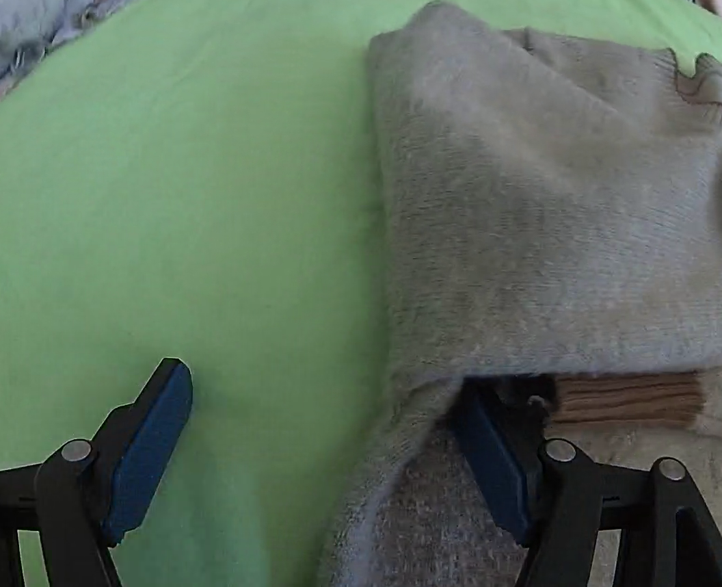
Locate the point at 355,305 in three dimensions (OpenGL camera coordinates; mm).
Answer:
(-2, -4, -126)

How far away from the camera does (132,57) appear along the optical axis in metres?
0.189

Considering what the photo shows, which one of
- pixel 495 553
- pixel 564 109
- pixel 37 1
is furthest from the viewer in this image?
pixel 37 1

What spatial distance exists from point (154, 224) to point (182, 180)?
0.073ft

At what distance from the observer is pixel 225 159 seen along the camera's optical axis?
15.2cm

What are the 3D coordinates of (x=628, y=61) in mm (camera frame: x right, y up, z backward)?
(156, 124, -176)

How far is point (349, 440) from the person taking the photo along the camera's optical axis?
4.18 inches

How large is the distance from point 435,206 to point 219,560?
11.0 cm

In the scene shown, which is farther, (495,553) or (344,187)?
(344,187)

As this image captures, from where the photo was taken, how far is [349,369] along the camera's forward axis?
11.6 centimetres

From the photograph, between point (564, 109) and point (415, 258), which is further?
point (564, 109)

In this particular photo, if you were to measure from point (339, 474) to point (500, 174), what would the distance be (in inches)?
3.55

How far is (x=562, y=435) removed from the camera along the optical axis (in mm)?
104

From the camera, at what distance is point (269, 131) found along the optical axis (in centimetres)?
15.9

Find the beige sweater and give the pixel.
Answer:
[564, 204]

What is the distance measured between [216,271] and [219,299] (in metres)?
0.011

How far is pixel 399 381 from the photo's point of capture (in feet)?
0.328

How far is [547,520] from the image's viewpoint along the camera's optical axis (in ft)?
0.198
